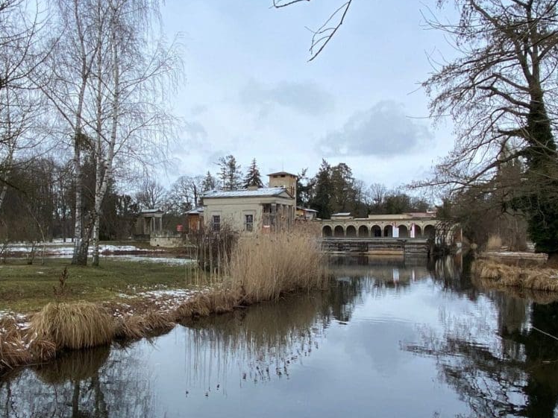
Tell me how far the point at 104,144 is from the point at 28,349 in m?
9.52

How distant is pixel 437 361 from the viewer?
25.1ft

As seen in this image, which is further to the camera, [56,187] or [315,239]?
[56,187]

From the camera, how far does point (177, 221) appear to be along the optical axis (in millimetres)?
44112

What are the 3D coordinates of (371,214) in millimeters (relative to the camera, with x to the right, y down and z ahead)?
(12394, 893, 64074)

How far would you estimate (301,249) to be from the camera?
15836 mm

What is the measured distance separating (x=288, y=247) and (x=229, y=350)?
732 cm

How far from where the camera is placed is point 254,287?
13164 mm

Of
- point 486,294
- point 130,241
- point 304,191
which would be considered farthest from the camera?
point 304,191

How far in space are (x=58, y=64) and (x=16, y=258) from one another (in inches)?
348

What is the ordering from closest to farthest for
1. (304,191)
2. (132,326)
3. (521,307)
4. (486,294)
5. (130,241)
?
(132,326)
(521,307)
(486,294)
(130,241)
(304,191)

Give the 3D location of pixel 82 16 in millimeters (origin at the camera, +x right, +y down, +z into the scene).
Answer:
(-6016, -5886, 14348)

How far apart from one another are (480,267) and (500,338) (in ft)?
48.7

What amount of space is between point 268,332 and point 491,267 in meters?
15.0

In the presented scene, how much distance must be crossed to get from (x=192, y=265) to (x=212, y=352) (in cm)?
1031

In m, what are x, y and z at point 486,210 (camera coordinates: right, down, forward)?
(8.03, 0.09, 18.80)

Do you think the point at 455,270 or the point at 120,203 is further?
the point at 120,203

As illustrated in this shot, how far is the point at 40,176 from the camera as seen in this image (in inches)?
685

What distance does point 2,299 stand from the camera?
850 cm

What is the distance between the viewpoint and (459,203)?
1796 centimetres

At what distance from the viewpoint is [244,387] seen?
20.4 ft

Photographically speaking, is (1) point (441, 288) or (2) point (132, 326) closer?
(2) point (132, 326)

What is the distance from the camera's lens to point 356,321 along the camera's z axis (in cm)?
1099
